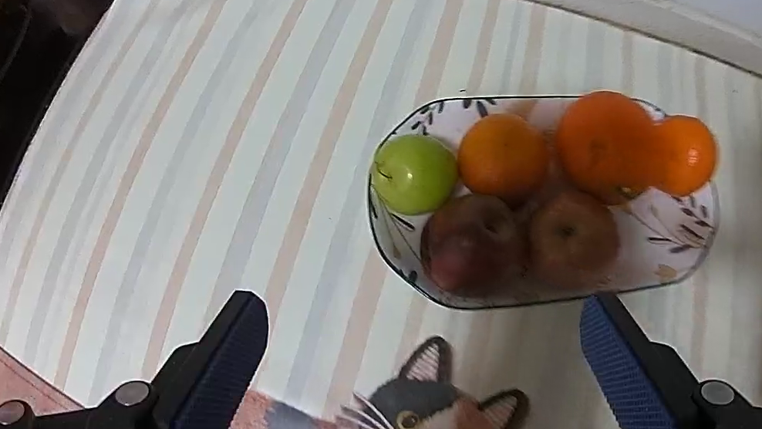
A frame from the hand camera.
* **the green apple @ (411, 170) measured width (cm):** 5.5
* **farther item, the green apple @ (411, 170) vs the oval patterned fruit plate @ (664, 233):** oval patterned fruit plate
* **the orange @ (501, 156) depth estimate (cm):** 30.6
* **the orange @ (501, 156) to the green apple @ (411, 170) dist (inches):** 2.4
